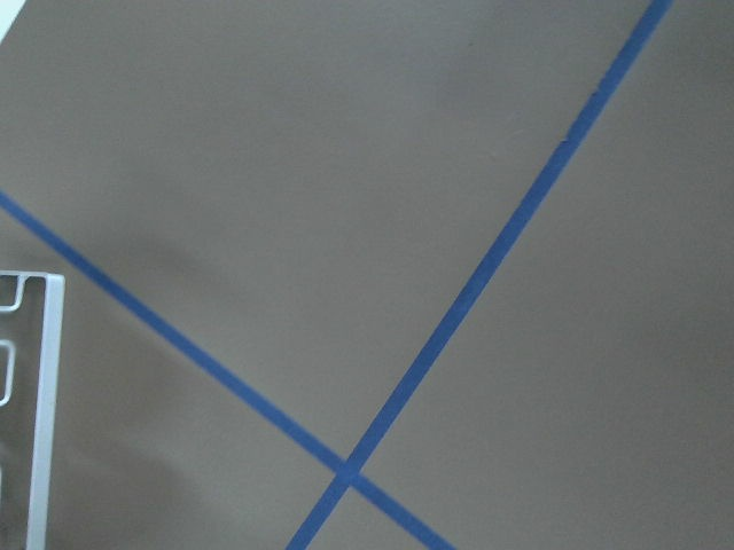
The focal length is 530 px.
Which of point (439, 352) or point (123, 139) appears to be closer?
point (439, 352)

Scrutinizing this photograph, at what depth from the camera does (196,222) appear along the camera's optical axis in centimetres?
35.1

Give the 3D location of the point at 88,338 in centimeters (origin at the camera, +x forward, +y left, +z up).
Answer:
(36.2, 18.9, -4.1)

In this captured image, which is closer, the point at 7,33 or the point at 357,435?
the point at 357,435

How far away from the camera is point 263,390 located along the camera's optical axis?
13.02 inches

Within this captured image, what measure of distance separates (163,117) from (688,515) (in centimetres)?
39.4

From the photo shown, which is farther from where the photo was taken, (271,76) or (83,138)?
(83,138)

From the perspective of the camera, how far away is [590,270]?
0.29 metres

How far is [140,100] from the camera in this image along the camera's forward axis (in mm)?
370

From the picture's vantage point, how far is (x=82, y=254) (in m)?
0.37

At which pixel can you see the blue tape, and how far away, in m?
(504,241), 0.306 m

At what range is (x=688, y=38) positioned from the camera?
11.51 inches

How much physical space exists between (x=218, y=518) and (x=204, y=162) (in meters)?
0.23

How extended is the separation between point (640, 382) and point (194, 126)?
314 mm

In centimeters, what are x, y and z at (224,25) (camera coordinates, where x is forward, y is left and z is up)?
(36.0, 9.7, 17.1)

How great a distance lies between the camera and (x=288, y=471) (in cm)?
32.2

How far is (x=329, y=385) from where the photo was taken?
1.054 ft

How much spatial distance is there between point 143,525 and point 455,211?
279mm

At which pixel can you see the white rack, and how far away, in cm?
(44, 401), 36.1 cm
